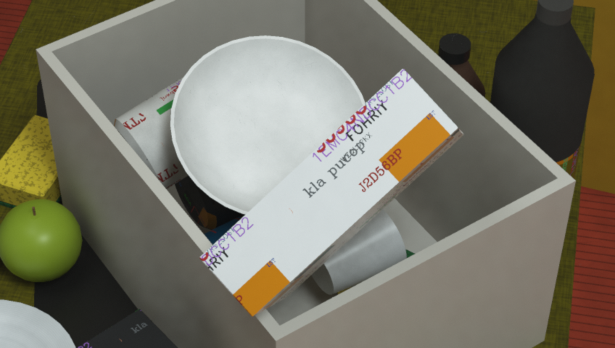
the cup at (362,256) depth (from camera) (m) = 1.35
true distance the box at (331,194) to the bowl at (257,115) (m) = 0.27
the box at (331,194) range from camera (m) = 1.08
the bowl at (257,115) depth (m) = 1.34
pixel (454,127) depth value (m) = 1.07
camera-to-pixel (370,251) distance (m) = 1.35
